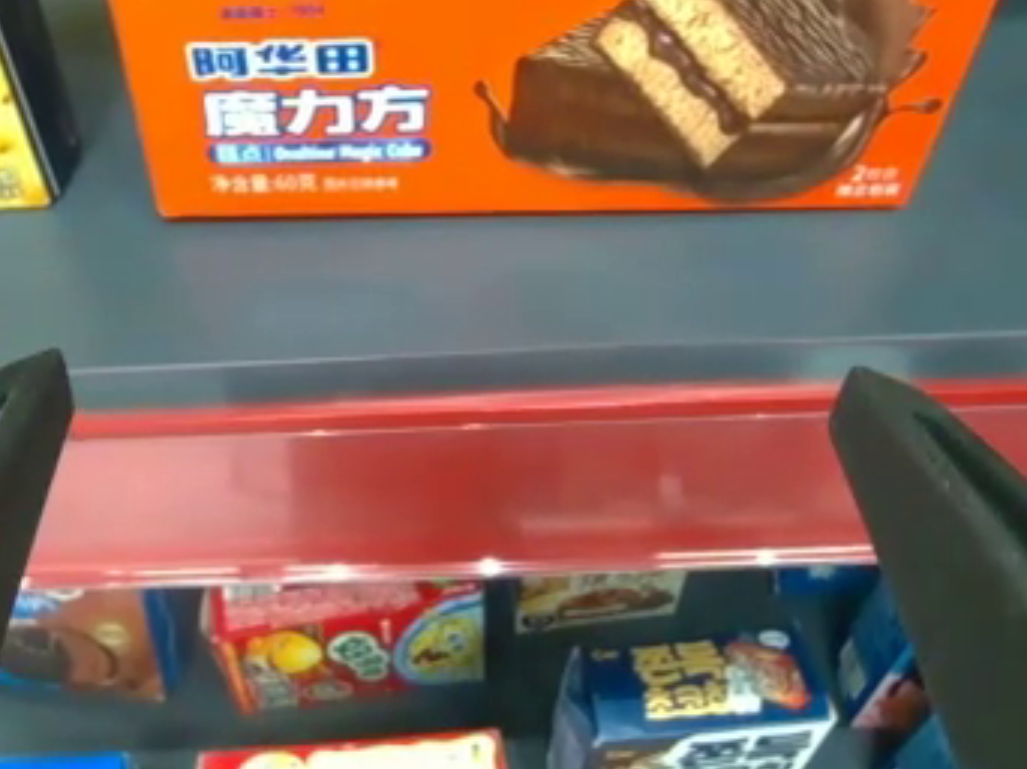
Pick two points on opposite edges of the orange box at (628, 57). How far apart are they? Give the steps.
True size ≈ 17.7 cm
Endpoints: (124, 57), (971, 57)
Apparent size = 971 − 124 = 847 px
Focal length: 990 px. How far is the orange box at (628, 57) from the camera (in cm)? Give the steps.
Depth = focal length × true size / apparent size = 990 × 17.7 / 847 = 20.7 cm
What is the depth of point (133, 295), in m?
0.221
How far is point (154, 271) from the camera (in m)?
0.225
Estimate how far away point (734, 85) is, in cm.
21.0
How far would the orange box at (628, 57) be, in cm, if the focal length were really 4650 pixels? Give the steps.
Depth = focal length × true size / apparent size = 4650 × 17.7 / 847 = 97.2 cm
